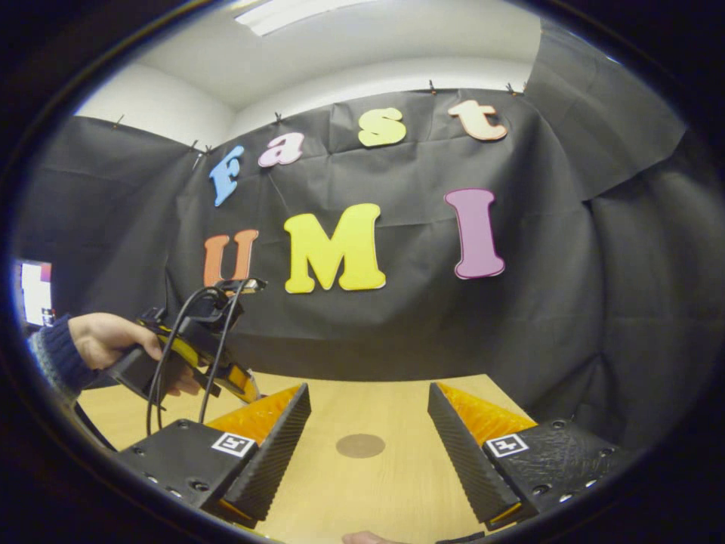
Would you say the spot at (253, 121) lies more than 20 inches from where the camera is? Answer yes or no.

Yes.

What's the spatial distance between the spot at (533, 343) and the spot at (457, 364) in inches?

About 9.9 inches.

So how far away from us is the spot at (533, 343) in this picture in inches?

About 22.3 inches.

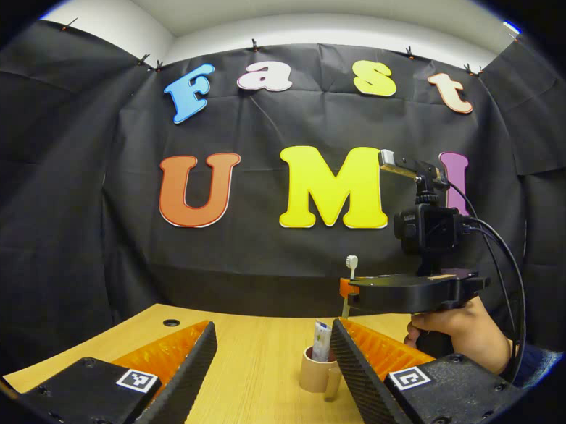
Would you say the spot at (354, 328) lies more than 2 inches from where the camera is? Answer yes or no.

Yes.

What's the spatial distance between the spot at (233, 184) and the spot at (303, 230) in inches?

About 10.8 inches.

So how far away from us is the spot at (233, 184) in this picture in inches?

About 28.5 inches.

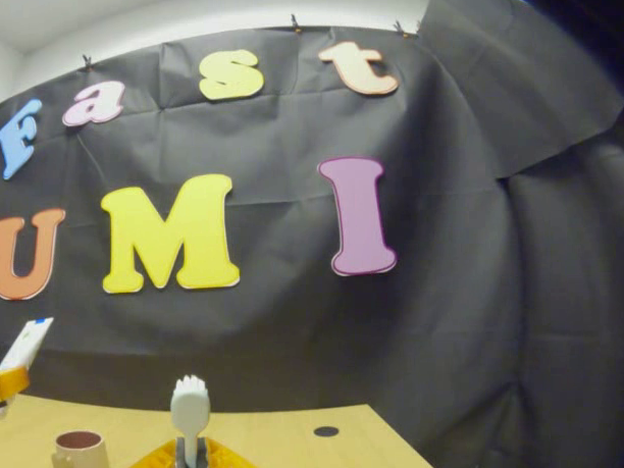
Would you say the spot at (322, 59) lies more than 30 inches from where the camera is? Answer yes or no.

Yes.

What's the spatial distance between the spot at (78, 367) and the spot at (305, 461) in inches?

About 25.2 inches.

So how far away from us is the spot at (407, 109) in this picture in inches?

About 34.1 inches.

